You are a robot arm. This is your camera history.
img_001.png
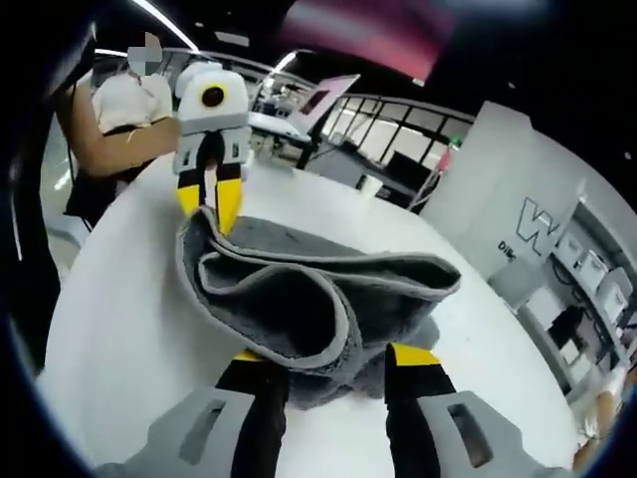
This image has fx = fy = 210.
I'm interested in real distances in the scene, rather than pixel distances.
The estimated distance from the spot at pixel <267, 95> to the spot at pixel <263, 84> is 37 cm.
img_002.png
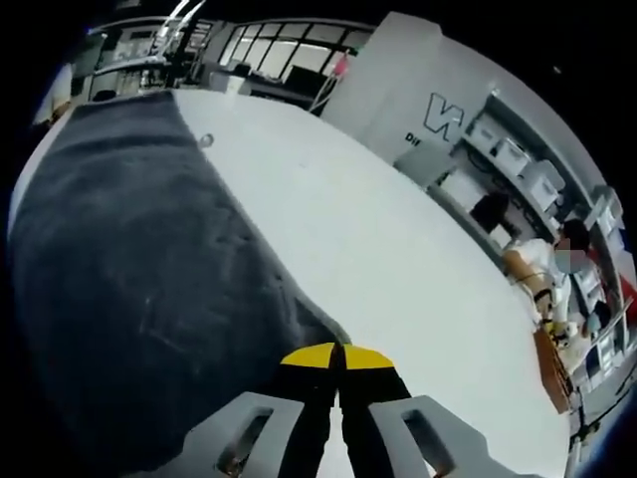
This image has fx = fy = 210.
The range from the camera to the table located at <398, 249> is 31 cm.
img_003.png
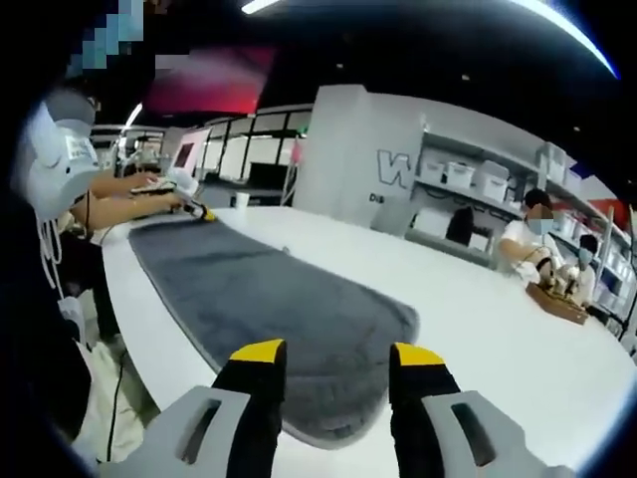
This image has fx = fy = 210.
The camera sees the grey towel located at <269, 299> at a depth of 32 cm.
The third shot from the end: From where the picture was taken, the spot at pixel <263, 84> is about 392 cm away.
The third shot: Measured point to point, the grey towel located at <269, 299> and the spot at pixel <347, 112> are 309 cm apart.
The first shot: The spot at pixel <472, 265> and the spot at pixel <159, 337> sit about 295 cm from each other.
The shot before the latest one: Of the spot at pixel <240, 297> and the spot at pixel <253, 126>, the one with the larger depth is the spot at pixel <253, 126>.
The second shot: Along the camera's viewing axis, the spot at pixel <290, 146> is 41 cm out.
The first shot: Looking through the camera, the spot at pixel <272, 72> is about 381 cm away.
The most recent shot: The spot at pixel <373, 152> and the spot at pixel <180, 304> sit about 296 cm from each other.
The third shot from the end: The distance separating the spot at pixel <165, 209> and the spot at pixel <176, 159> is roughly 13 cm.
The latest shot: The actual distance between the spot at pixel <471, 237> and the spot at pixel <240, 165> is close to 484 cm.
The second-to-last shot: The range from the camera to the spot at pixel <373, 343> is 17 cm.
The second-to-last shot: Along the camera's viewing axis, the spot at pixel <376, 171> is 59 cm out.
